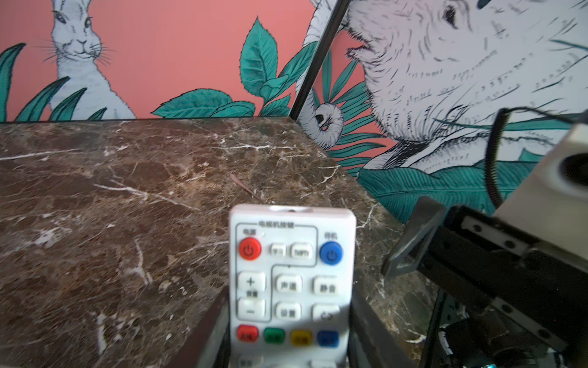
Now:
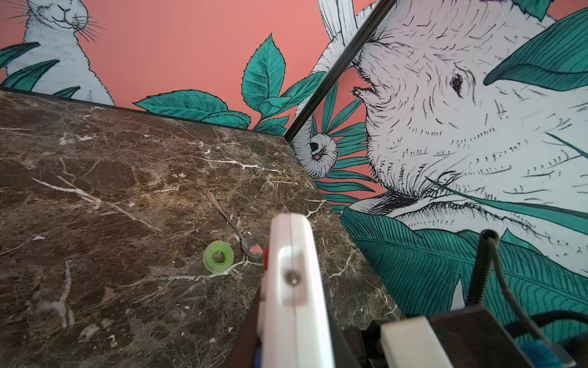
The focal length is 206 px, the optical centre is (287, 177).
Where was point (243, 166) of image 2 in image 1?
[256, 148]
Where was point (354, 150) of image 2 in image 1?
[358, 111]
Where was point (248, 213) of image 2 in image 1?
[269, 186]
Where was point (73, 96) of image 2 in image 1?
[102, 117]
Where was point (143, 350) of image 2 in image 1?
[207, 295]
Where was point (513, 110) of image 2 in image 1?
[513, 26]
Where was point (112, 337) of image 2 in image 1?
[182, 288]
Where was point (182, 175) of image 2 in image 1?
[205, 164]
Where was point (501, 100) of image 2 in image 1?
[499, 19]
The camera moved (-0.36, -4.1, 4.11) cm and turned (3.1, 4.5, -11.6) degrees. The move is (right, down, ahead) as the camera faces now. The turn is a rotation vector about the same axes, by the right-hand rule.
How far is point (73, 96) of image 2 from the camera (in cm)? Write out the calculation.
Match in image 1: (102, 117)
Lens distortion: small
Without the rotation = (102, 117) rotated by (-3.1, -4.5, 11.6) degrees = (91, 85)
Shift in x = 91 − 73 = 18 px
Pixels from centre = 91 − 287 = -196 px
Depth = (focal length × move right − pixels from centre × move ahead) / shift = (206 × (-0.36) − (-196) × 4.11) / 18 = (-74.16 − (-805.56)) / 18 = 731.4 / 18 = 40.6 cm
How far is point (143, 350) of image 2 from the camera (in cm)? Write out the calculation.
Match in image 1: (207, 295)
Lens distortion: small, but non-square pixels can throw off triangulation
Depth by eye ≈ 24.0 cm
